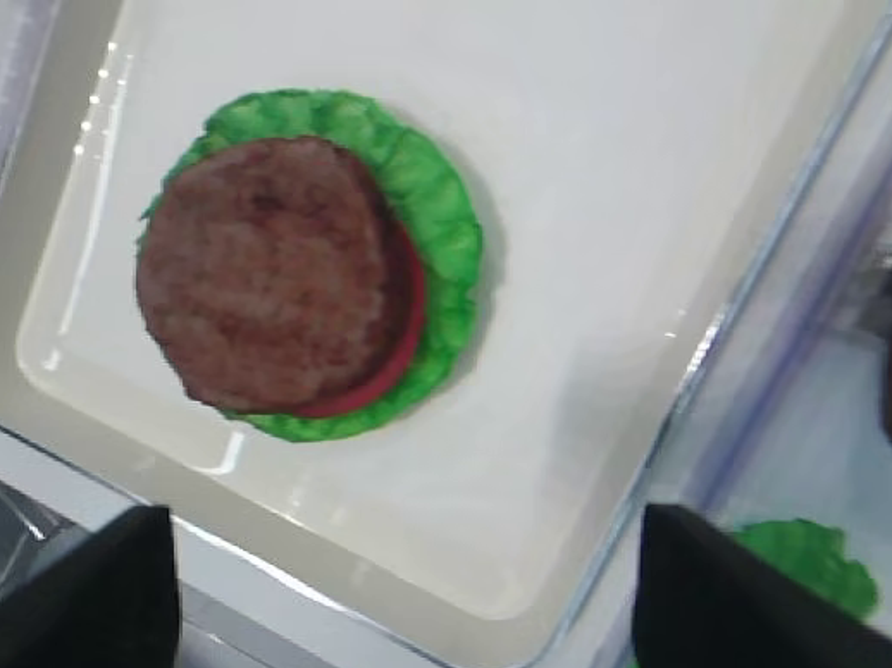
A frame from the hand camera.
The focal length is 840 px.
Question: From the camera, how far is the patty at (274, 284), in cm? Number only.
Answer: 26.9

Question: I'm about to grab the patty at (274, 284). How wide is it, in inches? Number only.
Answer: 3.5

